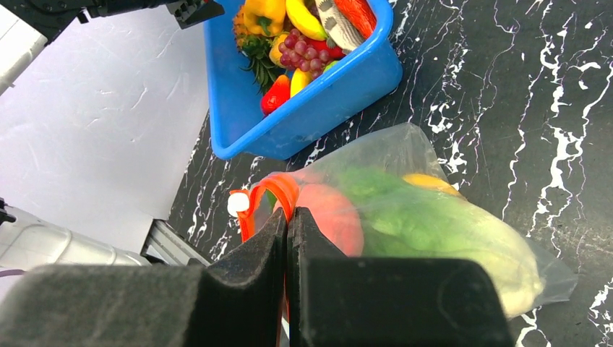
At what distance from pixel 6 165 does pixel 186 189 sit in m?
0.320

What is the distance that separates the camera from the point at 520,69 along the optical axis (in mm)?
353

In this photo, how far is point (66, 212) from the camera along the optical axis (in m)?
0.648

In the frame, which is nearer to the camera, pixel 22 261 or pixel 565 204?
pixel 565 204

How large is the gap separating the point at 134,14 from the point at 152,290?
78.8cm

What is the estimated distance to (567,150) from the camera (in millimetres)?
306

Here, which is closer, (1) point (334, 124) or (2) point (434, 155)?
(2) point (434, 155)

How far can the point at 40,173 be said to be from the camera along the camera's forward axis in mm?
603

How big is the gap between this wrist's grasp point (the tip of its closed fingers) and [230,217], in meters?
0.485

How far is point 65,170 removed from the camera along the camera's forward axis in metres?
0.630

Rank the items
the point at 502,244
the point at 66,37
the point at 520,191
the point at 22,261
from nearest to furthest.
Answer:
the point at 502,244 → the point at 520,191 → the point at 22,261 → the point at 66,37

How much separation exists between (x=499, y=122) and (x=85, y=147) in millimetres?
738

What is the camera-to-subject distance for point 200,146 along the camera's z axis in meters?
0.755

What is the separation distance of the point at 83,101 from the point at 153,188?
239 millimetres

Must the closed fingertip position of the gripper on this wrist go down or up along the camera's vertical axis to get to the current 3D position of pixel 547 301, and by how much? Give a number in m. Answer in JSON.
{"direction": "down", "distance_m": 0.097}

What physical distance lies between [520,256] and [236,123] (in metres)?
0.420

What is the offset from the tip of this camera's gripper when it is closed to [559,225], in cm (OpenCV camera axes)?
(24.8, 2.9, 14.6)

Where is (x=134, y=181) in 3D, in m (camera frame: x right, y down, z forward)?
(-0.403, 0.012, 0.727)

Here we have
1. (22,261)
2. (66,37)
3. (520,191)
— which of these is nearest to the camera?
(520,191)

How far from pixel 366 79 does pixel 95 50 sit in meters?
0.558

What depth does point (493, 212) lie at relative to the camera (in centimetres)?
33.2

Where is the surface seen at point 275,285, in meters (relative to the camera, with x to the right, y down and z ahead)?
(-0.009, 0.031, 0.088)

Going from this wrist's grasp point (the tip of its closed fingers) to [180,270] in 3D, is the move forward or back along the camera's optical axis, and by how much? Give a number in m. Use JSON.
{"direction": "back", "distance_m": 0.116}

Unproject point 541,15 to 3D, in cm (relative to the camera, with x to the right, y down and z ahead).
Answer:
(26.9, -18.4, 35.4)

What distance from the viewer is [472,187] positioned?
13.85 inches

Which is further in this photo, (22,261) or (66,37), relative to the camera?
(66,37)

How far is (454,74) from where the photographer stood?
0.401m
